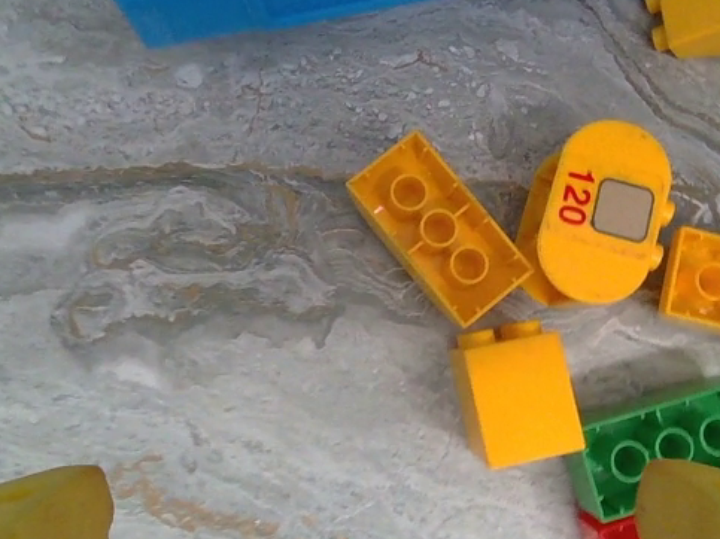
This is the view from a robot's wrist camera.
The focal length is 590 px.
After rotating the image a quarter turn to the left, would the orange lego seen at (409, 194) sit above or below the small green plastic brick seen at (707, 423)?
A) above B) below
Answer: B) below
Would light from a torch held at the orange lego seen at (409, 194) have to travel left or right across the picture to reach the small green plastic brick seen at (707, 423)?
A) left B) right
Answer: B) right
